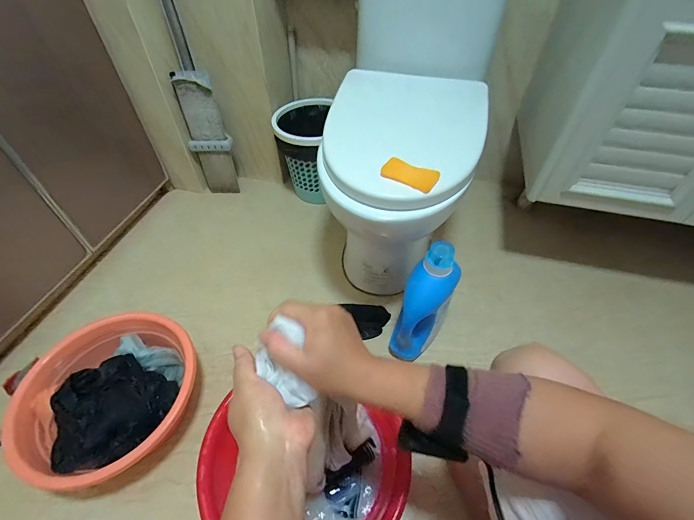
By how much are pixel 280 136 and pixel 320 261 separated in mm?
395

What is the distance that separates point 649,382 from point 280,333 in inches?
43.06

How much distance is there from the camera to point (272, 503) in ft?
0.85

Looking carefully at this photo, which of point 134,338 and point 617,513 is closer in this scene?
point 617,513

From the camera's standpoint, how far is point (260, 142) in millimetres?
1160

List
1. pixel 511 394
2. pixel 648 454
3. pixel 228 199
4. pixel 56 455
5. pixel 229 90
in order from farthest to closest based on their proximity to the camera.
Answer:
pixel 228 199, pixel 229 90, pixel 56 455, pixel 511 394, pixel 648 454

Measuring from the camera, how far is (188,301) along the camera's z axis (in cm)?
93.8

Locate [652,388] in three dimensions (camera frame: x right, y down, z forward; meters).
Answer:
(0.827, 0.348, 0.906)

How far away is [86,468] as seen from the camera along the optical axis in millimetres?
589

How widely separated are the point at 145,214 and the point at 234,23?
2.197ft

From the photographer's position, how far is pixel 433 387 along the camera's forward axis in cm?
31.4

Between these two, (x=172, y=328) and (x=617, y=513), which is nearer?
(x=617, y=513)

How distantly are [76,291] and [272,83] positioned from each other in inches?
32.79

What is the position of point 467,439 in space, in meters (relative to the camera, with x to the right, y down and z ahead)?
(0.110, 0.164, 0.305)

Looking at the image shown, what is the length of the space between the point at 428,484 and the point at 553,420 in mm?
480

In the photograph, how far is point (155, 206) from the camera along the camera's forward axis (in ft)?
3.88

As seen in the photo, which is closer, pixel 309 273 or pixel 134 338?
pixel 134 338

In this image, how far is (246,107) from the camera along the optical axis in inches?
42.82

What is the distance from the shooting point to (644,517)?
23.2cm

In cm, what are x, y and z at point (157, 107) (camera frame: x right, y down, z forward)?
(-57.1, -46.0, 101.6)

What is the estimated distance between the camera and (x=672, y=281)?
0.96m

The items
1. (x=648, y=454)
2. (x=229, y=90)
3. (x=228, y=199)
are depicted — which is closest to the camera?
(x=648, y=454)

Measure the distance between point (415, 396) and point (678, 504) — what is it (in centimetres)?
18.4
